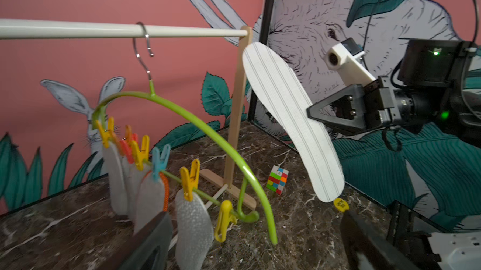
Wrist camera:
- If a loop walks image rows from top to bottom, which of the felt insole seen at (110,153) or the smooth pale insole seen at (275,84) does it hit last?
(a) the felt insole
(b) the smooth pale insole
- a
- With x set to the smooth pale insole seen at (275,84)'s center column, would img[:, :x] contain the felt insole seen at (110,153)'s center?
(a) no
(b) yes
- b
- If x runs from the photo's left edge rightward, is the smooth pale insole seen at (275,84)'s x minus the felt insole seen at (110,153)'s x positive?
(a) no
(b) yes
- b
